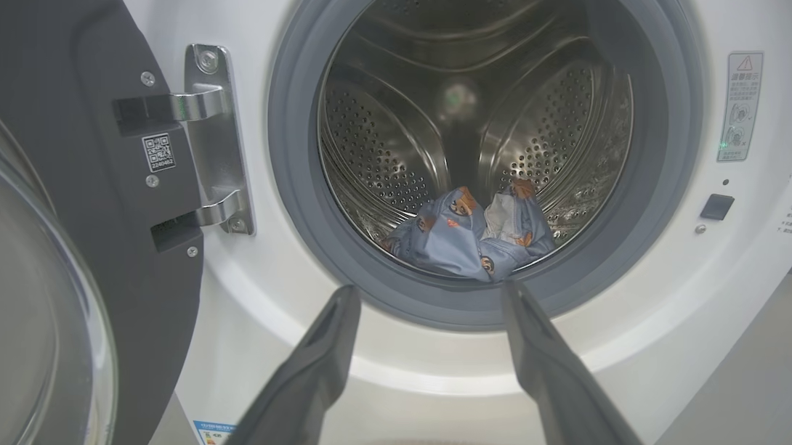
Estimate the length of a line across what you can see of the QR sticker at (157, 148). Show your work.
Real size ≈ 1.9 cm
Edge pixels: (154, 135), (163, 169)
Size in pixels = √((163 − 154)² + (169 − 135)²) = 35 px
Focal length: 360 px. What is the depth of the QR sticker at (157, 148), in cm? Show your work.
Distance from the camera = focal length × real size ÷ size in pixels = 360 × 1.9 ÷ 35 = 19.5 cm
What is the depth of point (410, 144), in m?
0.547
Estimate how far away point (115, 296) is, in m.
0.190
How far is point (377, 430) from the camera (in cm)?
39.9
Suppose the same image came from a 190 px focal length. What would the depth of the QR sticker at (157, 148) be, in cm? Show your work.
Distance from the camera = focal length × real size ÷ size in pixels = 190 × 1.9 ÷ 35 = 10.3 cm
